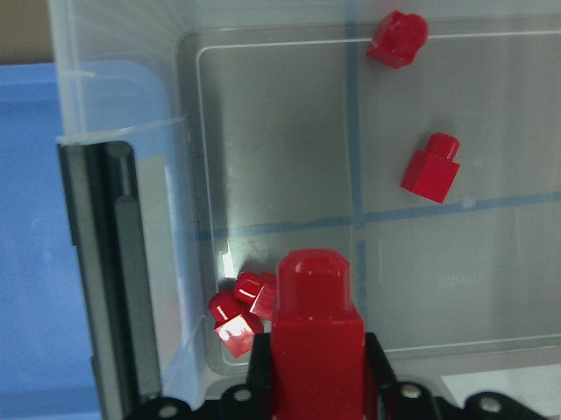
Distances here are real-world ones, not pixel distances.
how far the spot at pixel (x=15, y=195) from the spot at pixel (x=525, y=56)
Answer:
47.4 cm
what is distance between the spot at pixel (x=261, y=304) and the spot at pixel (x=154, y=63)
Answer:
21.6 cm
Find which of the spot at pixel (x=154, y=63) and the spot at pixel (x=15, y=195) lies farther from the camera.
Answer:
the spot at pixel (x=15, y=195)
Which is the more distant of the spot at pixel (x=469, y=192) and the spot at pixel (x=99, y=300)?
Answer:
the spot at pixel (x=469, y=192)
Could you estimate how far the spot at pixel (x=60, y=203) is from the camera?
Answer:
37.0 cm
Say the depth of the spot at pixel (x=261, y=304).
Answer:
36.4 cm
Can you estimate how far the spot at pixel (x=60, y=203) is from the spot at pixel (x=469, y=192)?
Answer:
38.2 cm
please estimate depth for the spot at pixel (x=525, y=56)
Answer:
36.1 cm
